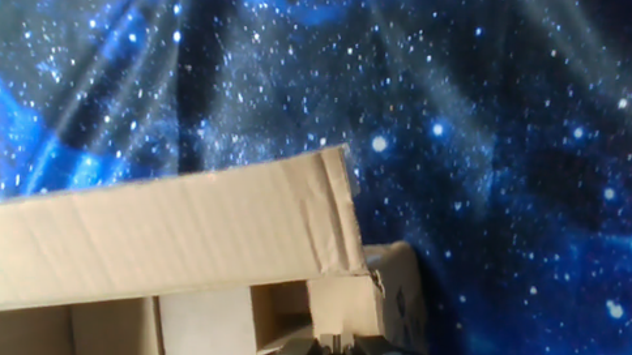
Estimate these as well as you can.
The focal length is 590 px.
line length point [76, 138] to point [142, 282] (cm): 22.2
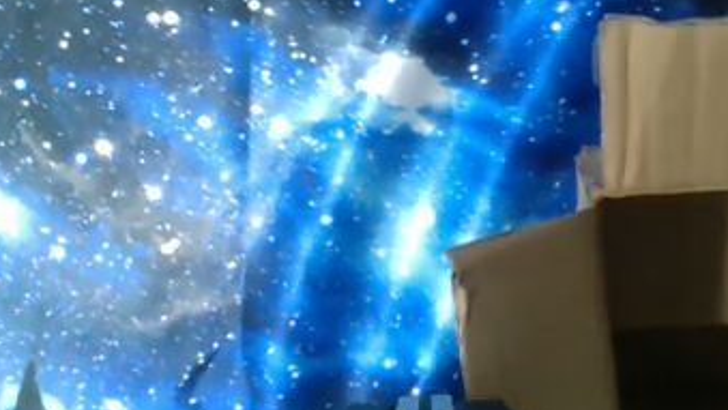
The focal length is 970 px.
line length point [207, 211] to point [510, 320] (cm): 22.4
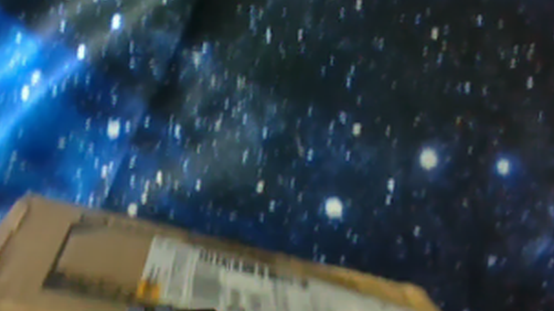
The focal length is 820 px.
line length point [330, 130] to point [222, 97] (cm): 5.6
